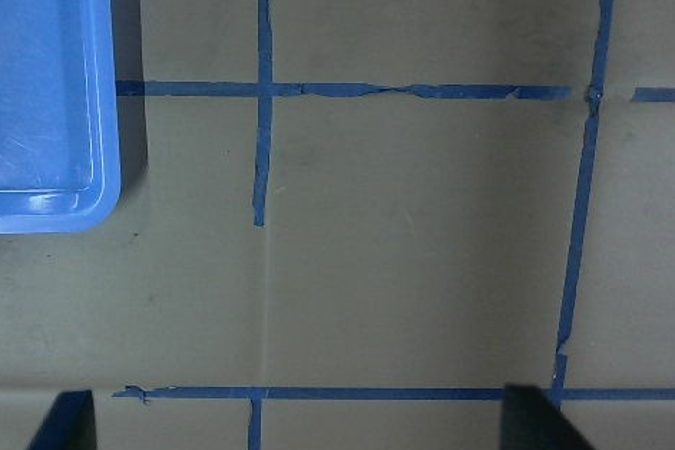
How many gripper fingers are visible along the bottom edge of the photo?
Two gripper fingers
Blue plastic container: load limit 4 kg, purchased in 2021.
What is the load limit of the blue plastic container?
The load limit of the blue plastic container is 4 kg.
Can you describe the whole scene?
A brownish-grey surface is marked with strips of blue tape that form a rough grid. Part of a blue plastic container shows in the upper left corner, and dark gripper fingers poke in at the bottom. The rest of the surface is mostly bare.
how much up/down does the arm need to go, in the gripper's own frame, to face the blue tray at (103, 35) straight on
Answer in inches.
You need 4.5 in up.
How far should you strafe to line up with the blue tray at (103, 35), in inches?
4.2 in to the left.
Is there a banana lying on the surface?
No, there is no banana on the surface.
